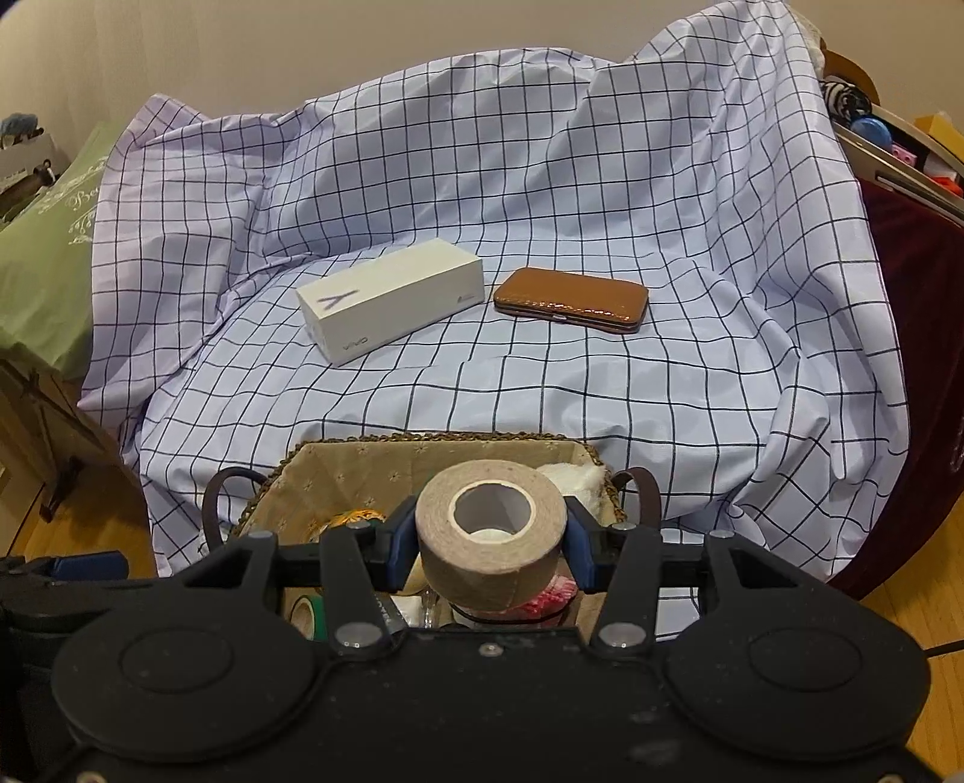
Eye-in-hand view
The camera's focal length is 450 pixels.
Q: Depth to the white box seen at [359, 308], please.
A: approximately 0.399 metres
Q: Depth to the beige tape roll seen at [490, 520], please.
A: approximately 0.138 metres
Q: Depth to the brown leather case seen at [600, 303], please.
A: approximately 0.426 metres
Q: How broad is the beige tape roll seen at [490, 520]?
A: approximately 0.039 metres
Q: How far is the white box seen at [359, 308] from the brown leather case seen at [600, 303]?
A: approximately 0.229 metres
